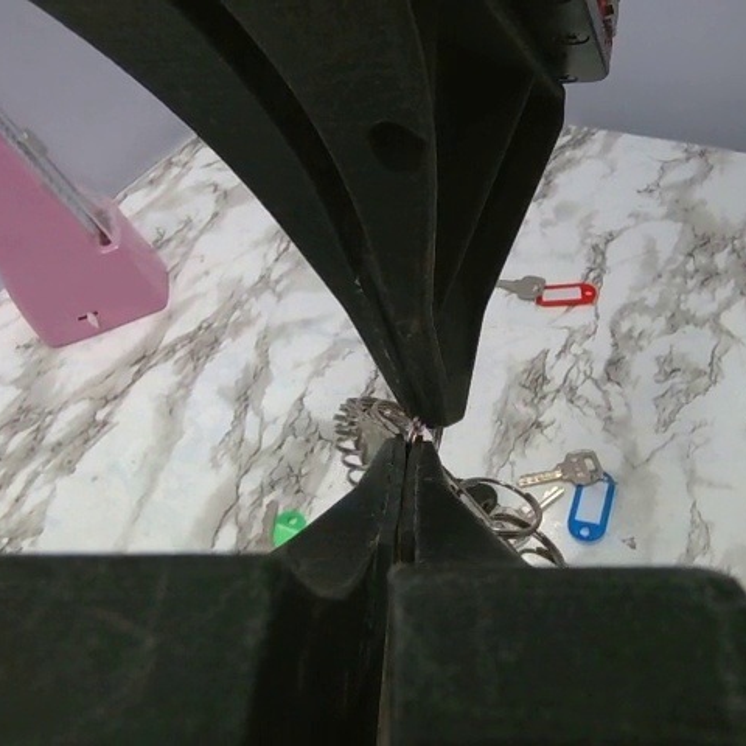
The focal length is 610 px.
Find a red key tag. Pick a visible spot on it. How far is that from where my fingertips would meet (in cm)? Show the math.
Where the fingertips would meet: at (410, 457), depth ≈ 14.9 cm
Red key tag: at (572, 294), depth ≈ 47.6 cm
Forward = object depth - fingertip depth = 47.6 - 14.9 = 32.7 cm
Right of the fingertips ≈ 11.3 cm
Down from the fingertips ≈ -8.6 cm
Straight-line distance = √(forward² + right² + down²) = √(32.7² + 11.3² + (-8.6)²) = 35.7 cm
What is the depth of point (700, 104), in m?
0.599
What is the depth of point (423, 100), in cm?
7.8
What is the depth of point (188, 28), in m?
0.072
